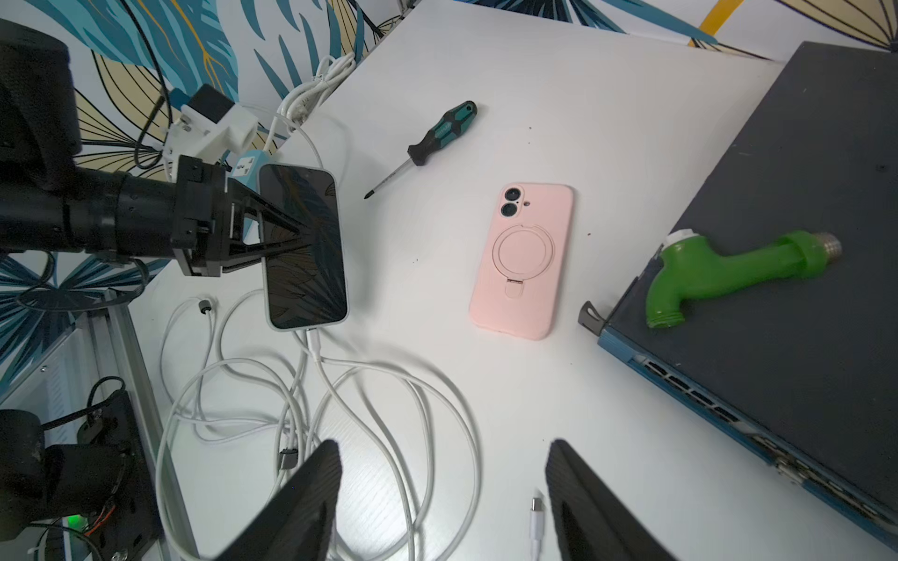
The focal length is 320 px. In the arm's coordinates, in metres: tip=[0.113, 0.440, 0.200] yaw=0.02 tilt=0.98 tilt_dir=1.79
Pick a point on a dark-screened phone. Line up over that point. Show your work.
Dark-screened phone: pixel (302, 248)
Where the gripper would land: (510, 456)
Offset right in the image ≈ -0.180 m
Offset up in the image ≈ 0.169 m
Image right, in the arm's axes = (cos(yaw), sin(yaw)) = (cos(0.02), sin(0.02)) = (1.000, 0.020)
Image up, in the arm's axes = (-sin(yaw), cos(yaw)) = (-0.020, 1.000)
Move = offset right × image right + offset up × image up = -0.180 × (1.000, 0.020) + 0.169 × (-0.020, 1.000) = (-0.183, 0.165) m
Goal = tip + move = (0.113, 0.440) + (-0.183, 0.165) = (-0.070, 0.605) m
Distance to move = √((-0.183)² + 0.165²) = 0.246 m
Lined up before moving (within 0.02 m)? 0.246 ≥ 0.02, so no
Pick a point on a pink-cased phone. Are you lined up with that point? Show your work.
Pink-cased phone: pixel (522, 260)
Where the gripper would land: (510, 456)
Offset right in the image ≈ 0.028 m
Offset up in the image ≈ 0.156 m
Image right, in the arm's axes = (cos(yaw), sin(yaw)) = (cos(0.02), sin(0.02)) = (1.000, 0.020)
Image up, in the arm's axes = (-sin(yaw), cos(yaw)) = (-0.020, 1.000)
Move = offset right × image right + offset up × image up = 0.028 × (1.000, 0.020) + 0.156 × (-0.020, 1.000) = (0.025, 0.157) m
Goal = tip + move = (0.113, 0.440) + (0.025, 0.157) = (0.138, 0.597) m
Distance to move = √(0.025² + 0.157²) = 0.159 m
Lined up (within 0.02 m)? 0.159 ≥ 0.02, so no
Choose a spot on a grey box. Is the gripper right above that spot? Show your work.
Grey box: pixel (800, 169)
Where the gripper would land: (510, 456)
Offset right in the image ≈ 0.226 m
Offset up in the image ≈ 0.170 m
Image right, in the arm's axes = (cos(yaw), sin(yaw)) = (cos(0.02), sin(0.02)) = (1.000, 0.020)
Image up, in the arm's axes = (-sin(yaw), cos(yaw)) = (-0.020, 1.000)
Move = offset right × image right + offset up × image up = 0.226 × (1.000, 0.020) + 0.170 × (-0.020, 1.000) = (0.223, 0.175) m
Goal = tip + move = (0.113, 0.440) + (0.223, 0.175) = (0.336, 0.615) m
Distance to move = √(0.223² + 0.175²) = 0.283 m
Lined up (within 0.02 m)? 0.283 ≥ 0.02, so no
